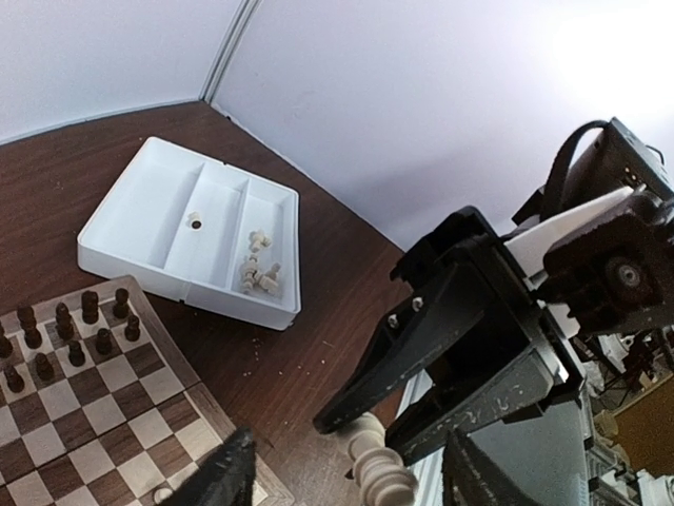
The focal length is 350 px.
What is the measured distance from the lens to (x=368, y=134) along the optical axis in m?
0.736

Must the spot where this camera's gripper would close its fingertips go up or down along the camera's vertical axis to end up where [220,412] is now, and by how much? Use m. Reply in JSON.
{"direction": "down", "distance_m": 0.085}

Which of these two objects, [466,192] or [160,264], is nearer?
[160,264]

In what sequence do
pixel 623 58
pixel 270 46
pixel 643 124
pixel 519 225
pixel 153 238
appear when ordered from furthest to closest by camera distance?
pixel 270 46, pixel 643 124, pixel 623 58, pixel 153 238, pixel 519 225

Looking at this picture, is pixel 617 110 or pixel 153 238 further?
pixel 617 110

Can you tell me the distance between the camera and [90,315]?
0.878 ft

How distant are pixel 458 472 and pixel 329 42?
0.805 meters

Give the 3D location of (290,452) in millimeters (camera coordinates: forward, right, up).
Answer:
(327, -58, -195)

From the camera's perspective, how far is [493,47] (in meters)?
0.566

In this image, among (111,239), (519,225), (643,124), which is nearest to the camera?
(519,225)

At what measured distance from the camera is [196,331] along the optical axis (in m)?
0.368

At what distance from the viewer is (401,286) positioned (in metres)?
0.656

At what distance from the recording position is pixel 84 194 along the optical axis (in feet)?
1.287

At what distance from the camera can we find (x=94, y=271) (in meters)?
0.329

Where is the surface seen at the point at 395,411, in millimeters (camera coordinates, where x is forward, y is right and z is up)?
(438, 64, -196)

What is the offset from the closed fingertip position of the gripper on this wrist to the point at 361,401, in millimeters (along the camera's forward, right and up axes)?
(17, 4, 8)

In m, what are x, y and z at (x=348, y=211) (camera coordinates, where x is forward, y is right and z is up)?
(0.748, 0.003, 0.110)

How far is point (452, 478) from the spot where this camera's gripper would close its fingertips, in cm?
3.1

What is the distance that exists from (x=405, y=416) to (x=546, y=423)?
644mm

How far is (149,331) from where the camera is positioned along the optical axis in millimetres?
308

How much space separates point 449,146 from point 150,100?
0.651 meters

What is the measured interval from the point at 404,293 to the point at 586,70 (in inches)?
22.69

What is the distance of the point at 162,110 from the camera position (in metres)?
0.640

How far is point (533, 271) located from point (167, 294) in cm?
36.5

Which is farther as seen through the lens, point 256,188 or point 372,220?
point 372,220

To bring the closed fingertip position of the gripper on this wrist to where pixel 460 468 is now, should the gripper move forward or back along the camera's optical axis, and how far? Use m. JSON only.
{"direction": "back", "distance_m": 0.022}

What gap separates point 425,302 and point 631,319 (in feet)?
0.237
